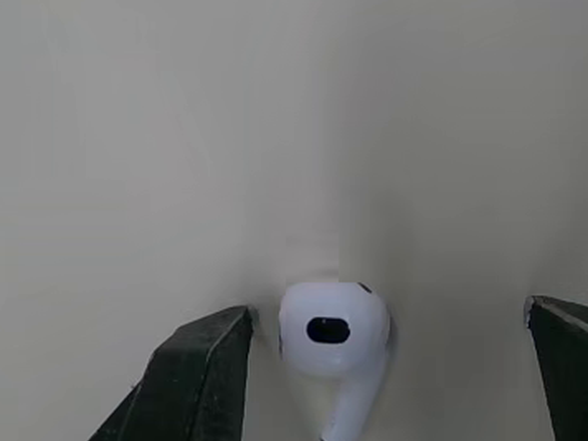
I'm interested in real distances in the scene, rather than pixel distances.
The distance separating the spot at [212, 91] and the spot at [311, 63] is roughly 0.016 meters.
As the crow flies, the spot at [159, 15] to the spot at [137, 250] is 0.037 meters.
The z-distance from the camera to the spot at [293, 121] is 0.099 meters.
